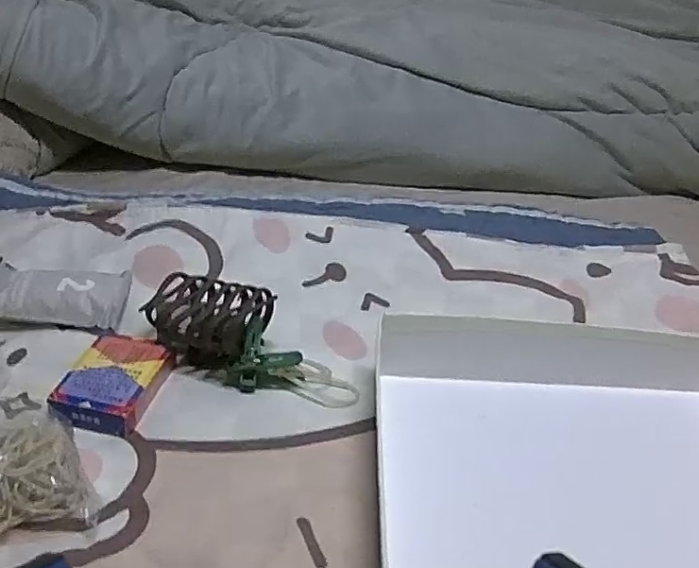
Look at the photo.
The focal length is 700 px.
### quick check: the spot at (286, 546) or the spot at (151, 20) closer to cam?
the spot at (286, 546)

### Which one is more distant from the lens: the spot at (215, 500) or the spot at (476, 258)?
the spot at (476, 258)

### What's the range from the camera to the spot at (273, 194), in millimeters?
roughly 742 mm

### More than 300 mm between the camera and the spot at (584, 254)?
yes

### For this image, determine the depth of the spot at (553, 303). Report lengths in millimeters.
roughly 581 mm

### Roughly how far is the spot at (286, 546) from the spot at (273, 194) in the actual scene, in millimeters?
roughly 455 mm

